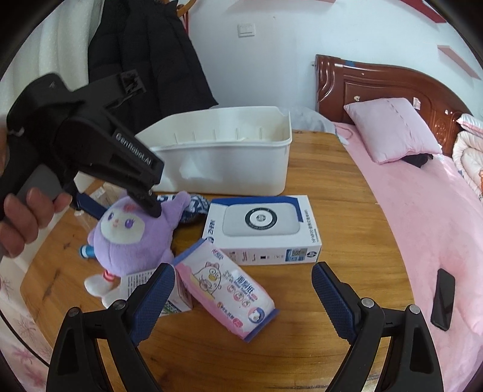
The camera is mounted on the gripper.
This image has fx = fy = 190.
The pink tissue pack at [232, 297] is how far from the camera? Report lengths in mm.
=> Around 132mm.
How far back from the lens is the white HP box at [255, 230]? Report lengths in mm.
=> Around 177mm.
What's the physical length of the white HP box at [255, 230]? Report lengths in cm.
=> Around 11.1cm.
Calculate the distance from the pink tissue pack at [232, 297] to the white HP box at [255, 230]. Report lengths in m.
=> Around 0.068m.
